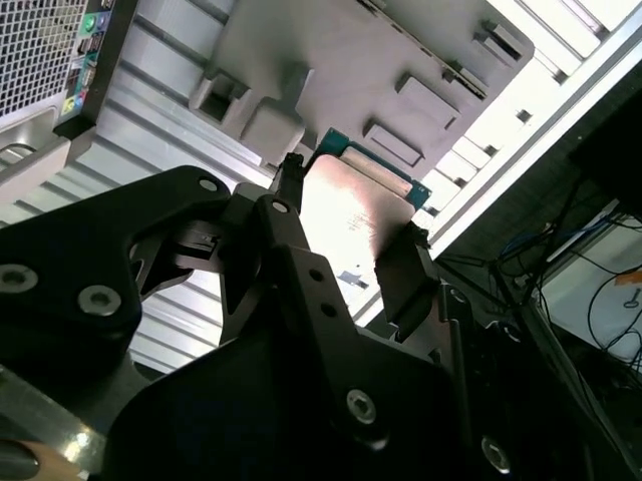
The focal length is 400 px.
3D dist the spot at (424, 163) to the spot at (483, 132) = 5.8 centimetres
sensor-to-spot at (223, 219) distance = 10.2 centimetres
depth at the spot at (483, 132) = 36.1 centimetres
the spot at (596, 306) depth from viewpoint = 137.9 centimetres
the spot at (387, 243) distance to camera = 15.3 centimetres
deeper object, the spot at (90, 237) vs the spot at (424, 163) = the spot at (424, 163)
measured depth of the spot at (134, 229) = 8.0 centimetres
